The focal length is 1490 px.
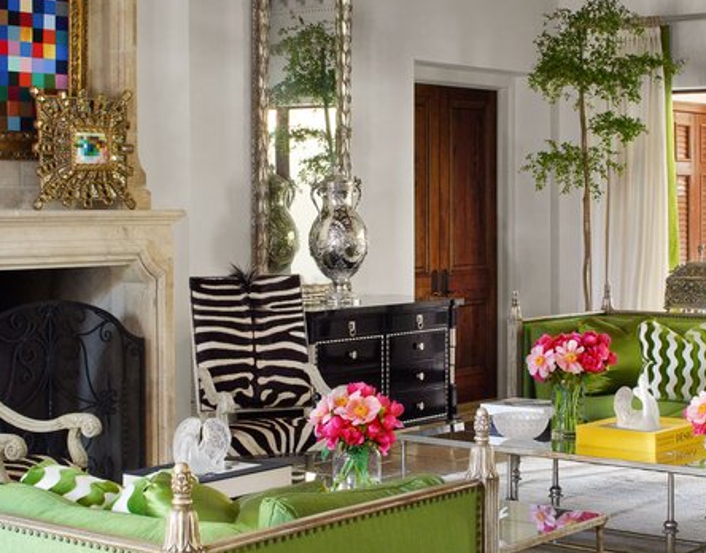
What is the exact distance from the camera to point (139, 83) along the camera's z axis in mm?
6936

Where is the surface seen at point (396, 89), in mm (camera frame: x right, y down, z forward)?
(267, -1136, 9074)

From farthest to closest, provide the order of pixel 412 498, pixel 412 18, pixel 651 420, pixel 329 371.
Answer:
pixel 412 18 > pixel 329 371 > pixel 651 420 > pixel 412 498

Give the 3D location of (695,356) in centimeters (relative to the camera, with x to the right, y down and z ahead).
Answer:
(162, 38, 700)

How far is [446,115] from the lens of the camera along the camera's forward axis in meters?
9.85

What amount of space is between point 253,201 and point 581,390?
9.52 feet

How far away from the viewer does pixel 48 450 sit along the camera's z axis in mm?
6851

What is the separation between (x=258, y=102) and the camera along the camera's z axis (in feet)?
26.5

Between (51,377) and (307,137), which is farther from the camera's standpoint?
(307,137)

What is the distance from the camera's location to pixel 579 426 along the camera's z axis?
5.58 meters

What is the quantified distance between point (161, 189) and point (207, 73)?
1038 millimetres

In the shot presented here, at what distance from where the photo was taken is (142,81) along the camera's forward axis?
6.95 meters

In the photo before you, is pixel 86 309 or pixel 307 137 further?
pixel 307 137

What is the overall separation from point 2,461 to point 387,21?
4.61m

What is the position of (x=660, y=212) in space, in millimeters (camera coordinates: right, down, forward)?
(2098, -439, 10119)

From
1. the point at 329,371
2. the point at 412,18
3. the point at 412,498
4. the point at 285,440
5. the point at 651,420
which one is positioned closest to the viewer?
the point at 412,498

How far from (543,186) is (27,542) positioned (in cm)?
756

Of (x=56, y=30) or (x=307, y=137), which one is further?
(x=307, y=137)

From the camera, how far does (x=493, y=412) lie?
5.93 metres

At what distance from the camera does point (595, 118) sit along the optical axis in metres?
9.57

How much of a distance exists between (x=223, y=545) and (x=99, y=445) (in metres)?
4.50

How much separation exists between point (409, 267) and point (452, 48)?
145cm

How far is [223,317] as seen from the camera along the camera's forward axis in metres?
6.93
